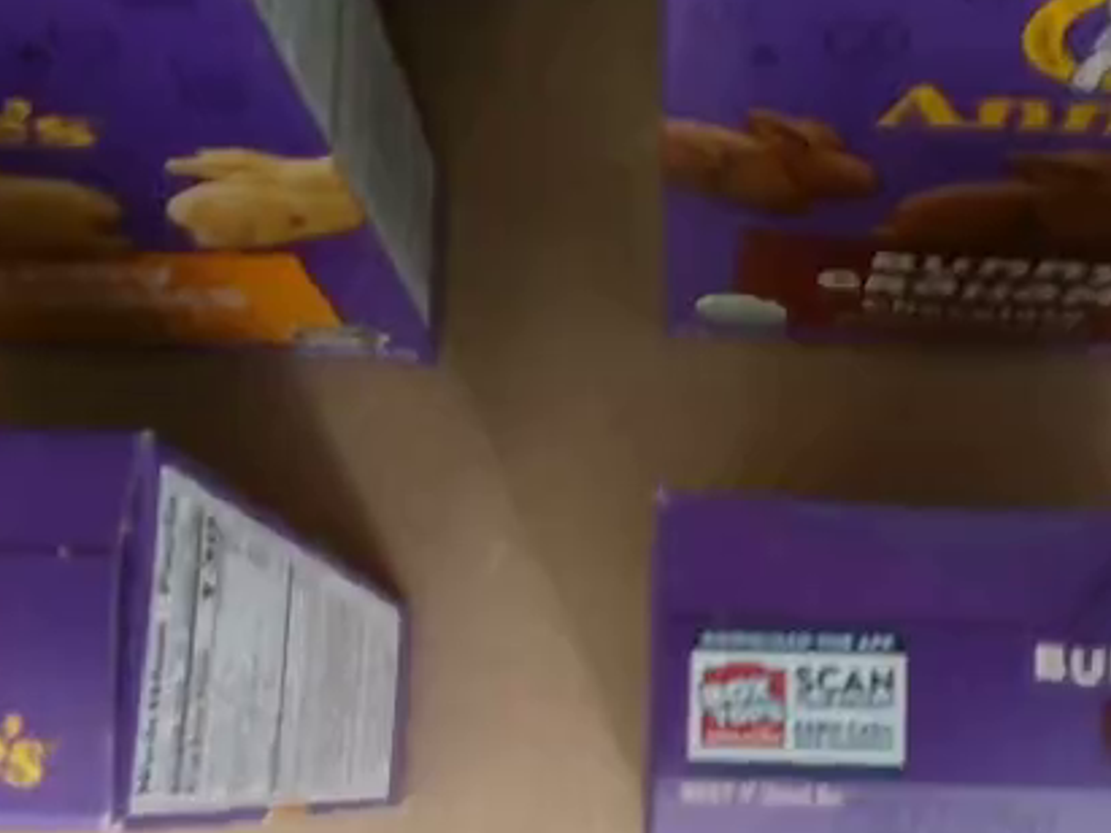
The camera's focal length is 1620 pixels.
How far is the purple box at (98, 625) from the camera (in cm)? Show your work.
True size ~ 4.5 cm
Endpoints: (96, 830), (101, 435)
Apparent size = sqrt((101 - 96)**2 + (830 - 435)**2) = 395 px
Distance from the camera = focal length * true size / apparent size = 1620 * 4.5 / 395 = 18.5 cm
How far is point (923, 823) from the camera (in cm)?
18.4
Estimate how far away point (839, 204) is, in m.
0.300
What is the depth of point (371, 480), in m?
0.392
